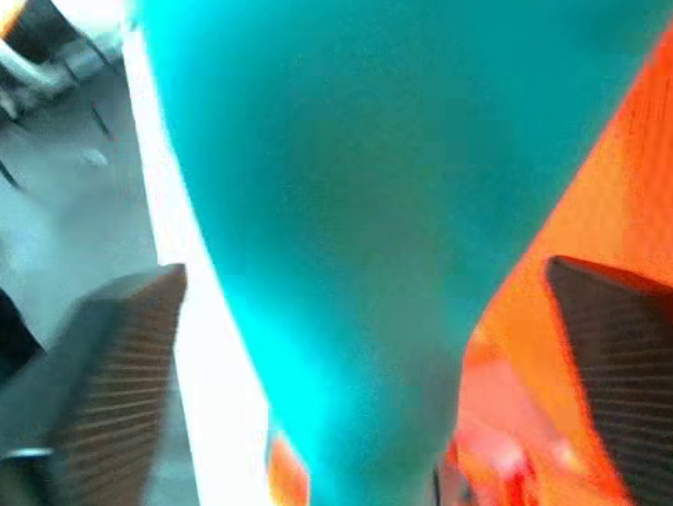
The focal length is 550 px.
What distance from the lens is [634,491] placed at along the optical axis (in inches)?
3.09

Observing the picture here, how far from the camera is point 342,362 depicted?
0.09 meters

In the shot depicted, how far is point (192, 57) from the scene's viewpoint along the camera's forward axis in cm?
6.3

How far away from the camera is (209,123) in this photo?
0.07 meters

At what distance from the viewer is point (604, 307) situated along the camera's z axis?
85 millimetres

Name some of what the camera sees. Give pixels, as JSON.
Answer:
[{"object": "teal strap", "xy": [390, 176]}]

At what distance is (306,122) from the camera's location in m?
0.07

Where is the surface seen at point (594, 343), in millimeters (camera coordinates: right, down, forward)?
(42, 15, 89)

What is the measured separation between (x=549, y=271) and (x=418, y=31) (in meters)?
0.06

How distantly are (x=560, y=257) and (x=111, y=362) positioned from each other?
0.261 ft

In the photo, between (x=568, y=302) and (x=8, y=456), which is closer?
(x=8, y=456)

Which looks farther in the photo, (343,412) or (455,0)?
(343,412)

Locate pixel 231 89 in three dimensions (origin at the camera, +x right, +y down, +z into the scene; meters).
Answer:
(-0.013, -0.020, 0.065)

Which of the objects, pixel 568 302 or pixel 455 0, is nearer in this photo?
pixel 455 0

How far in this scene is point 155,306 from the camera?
87 mm

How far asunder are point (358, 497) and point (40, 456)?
2.68 inches

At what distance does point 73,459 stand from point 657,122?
117 mm

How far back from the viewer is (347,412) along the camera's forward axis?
0.10m
